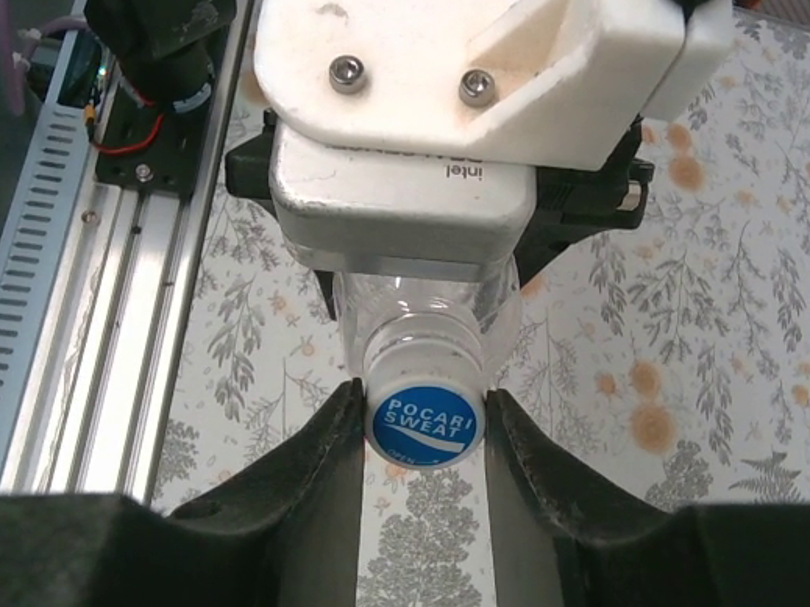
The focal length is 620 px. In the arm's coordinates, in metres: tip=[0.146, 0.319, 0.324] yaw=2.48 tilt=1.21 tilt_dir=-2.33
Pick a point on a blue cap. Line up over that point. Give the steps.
Blue cap: pixel (423, 423)
Going straight down, the gripper lands at: (428, 401)
Gap right in the picture: about -0.003 m
Gap up in the picture: about -0.006 m
Picture right, in the arm's axes = (cos(yaw), sin(yaw)) = (cos(2.48), sin(2.48)) = (-0.789, 0.614)
Picture up, in the arm's axes = (-sin(yaw), cos(yaw)) = (-0.614, -0.789)
Move = gap right * picture right + gap up * picture up = -0.003 * (-0.789, 0.614) + (-0.006) * (-0.614, -0.789) = (0.006, 0.003) m
New position = tip + move = (0.146, 0.319) + (0.006, 0.003) = (0.152, 0.322) m
Distance to move = sqrt(0.006^2 + 0.003^2) = 0.007 m
Lined up before the move (within 0.02 m)? 0.007 < 0.02, so yes
